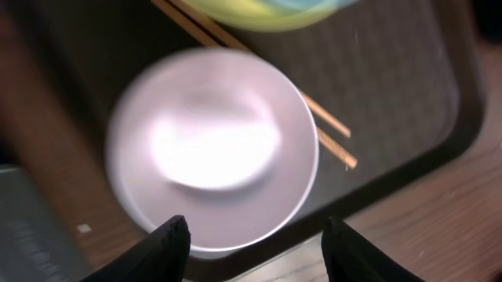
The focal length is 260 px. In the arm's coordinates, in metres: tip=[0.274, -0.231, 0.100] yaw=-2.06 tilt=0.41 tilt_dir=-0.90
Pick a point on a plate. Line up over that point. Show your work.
Plate: at (213, 145)
Spot straight below the gripper: (228, 173)
Offset right in the picture ≈ -0.011 m
Offset up in the picture ≈ 0.021 m
Picture right, in the arm's axes = (cos(yaw), sin(yaw)) = (cos(-2.06), sin(-2.06)) = (-0.470, -0.883)
Picture up, in the arm's axes = (-sin(yaw), cos(yaw)) = (0.883, -0.470)
Move = offset right × picture right + offset up × picture up = -0.011 × (-0.470, -0.883) + 0.021 × (0.883, -0.470) = (0.024, 0.000) m
New position = tip + move = (0.274, -0.231) + (0.024, 0.000) = (0.298, -0.231) m
Distance to move = √(0.024² + 0.000²) = 0.024 m
Lined up before the move (within 0.02 m)? 0.024 ≥ 0.02, so no
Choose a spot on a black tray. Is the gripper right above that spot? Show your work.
Black tray: at (386, 70)
Spot straight below the gripper: (228, 173)
Offset right in the picture ≈ 0.131 m
Offset up in the picture ≈ 0.084 m
Picture right, in the arm's axes = (cos(yaw), sin(yaw)) = (cos(-2.06), sin(-2.06)) = (-0.470, -0.883)
Picture up, in the arm's axes = (-sin(yaw), cos(yaw)) = (0.883, -0.470)
Move = offset right × picture right + offset up × picture up = 0.131 × (-0.470, -0.883) + 0.084 × (0.883, -0.470) = (0.013, -0.155) m
New position = tip + move = (0.274, -0.231) + (0.013, -0.155) = (0.287, -0.386) m
Distance to move = √(0.013² + (-0.155)²) = 0.156 m
Lined up (within 0.02 m)? 0.156 ≥ 0.02, so no
